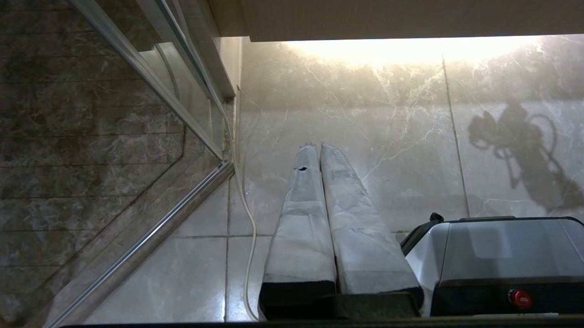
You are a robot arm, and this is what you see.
depth of the point at x=366, y=14: 57.0 cm
camera range to the point at x=95, y=182: 75.2 cm
measured depth of the point at x=218, y=176: 73.1 cm
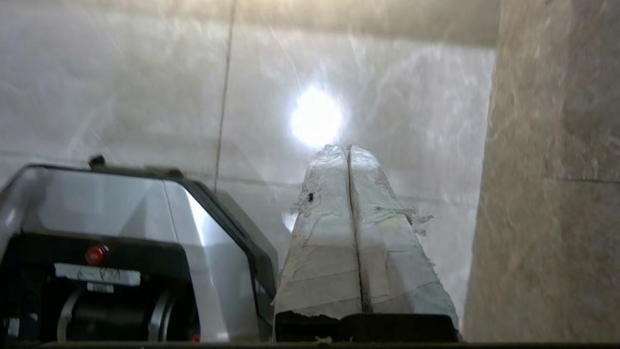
depth of the point at x=82, y=100: 73.0 cm
camera range to the point at x=482, y=126: 69.9 cm
measured depth of the point at x=531, y=101: 55.5 cm
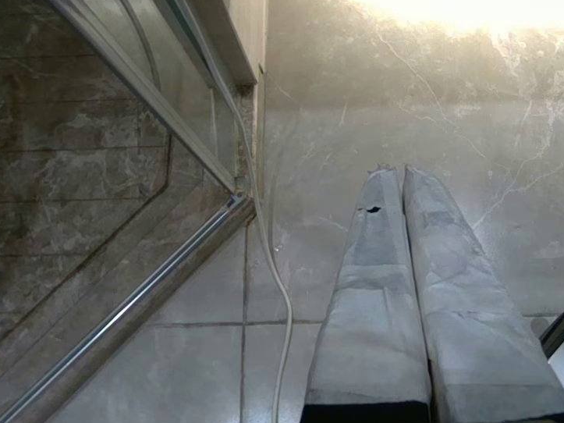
depth of the point at x=289, y=156: 80.2 cm
camera range to the point at x=79, y=190: 81.8 cm
measured depth of the point at x=314, y=161: 79.4 cm
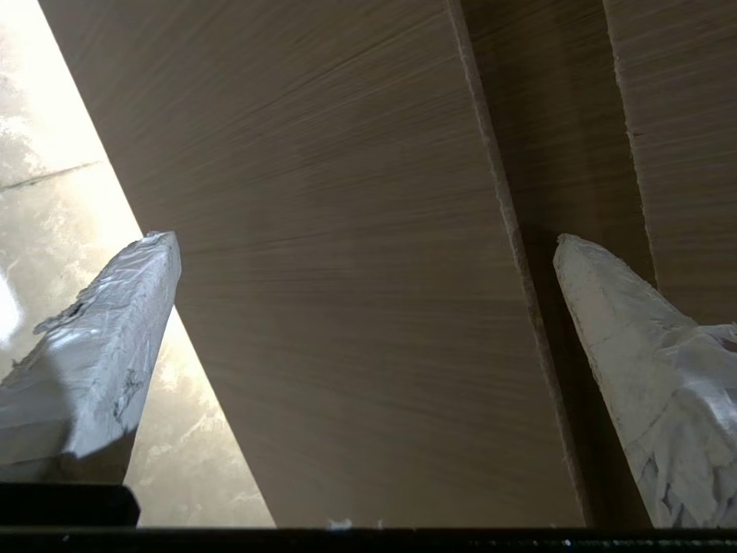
depth of the point at x=670, y=242: 11.4 cm
camera range to the point at x=530, y=345: 14.8 cm
measured depth of the point at x=431, y=67: 13.0 cm
